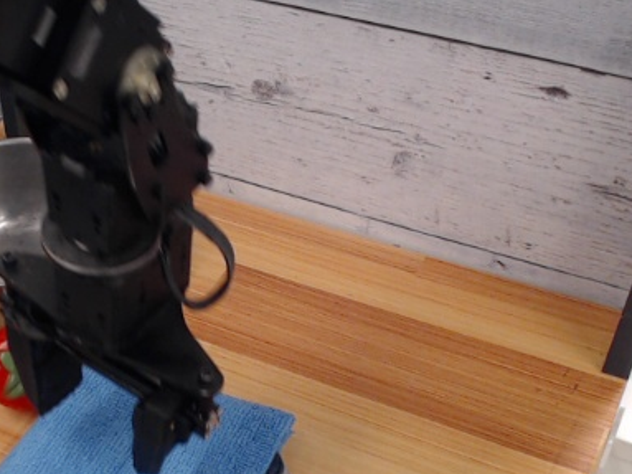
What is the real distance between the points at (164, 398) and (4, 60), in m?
0.158
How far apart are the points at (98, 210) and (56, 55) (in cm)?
6.8
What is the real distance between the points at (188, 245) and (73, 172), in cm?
7.0
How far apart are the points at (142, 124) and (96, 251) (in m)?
0.057
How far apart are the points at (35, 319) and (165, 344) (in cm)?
5.8
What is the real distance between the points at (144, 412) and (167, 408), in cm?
0.9
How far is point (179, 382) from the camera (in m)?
0.350
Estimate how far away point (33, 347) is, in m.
0.386
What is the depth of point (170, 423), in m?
0.364
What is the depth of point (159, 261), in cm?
34.9
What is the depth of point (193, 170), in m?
0.321
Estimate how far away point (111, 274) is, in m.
0.322
